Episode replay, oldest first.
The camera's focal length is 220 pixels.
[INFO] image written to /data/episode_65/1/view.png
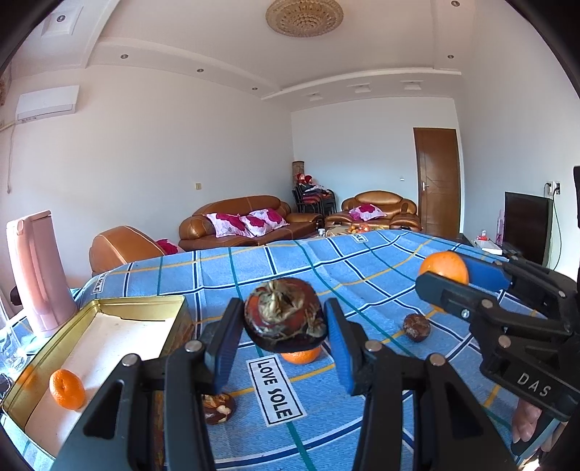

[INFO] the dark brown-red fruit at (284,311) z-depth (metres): 0.10
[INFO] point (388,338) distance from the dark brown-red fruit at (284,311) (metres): 0.21
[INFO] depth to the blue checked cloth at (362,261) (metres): 0.45
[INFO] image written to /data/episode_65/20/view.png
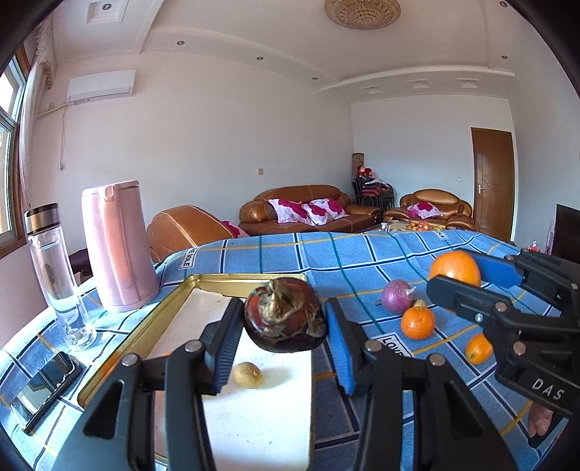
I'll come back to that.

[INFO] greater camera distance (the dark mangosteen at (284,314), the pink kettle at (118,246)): pink kettle
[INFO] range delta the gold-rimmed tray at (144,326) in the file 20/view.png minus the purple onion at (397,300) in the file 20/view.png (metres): -0.05
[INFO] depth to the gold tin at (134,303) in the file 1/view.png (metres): 0.29
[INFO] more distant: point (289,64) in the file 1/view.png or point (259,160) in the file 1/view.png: point (259,160) in the file 1/view.png
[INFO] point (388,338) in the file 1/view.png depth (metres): 0.24
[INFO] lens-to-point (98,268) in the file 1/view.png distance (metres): 1.26
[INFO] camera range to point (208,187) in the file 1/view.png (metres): 2.91
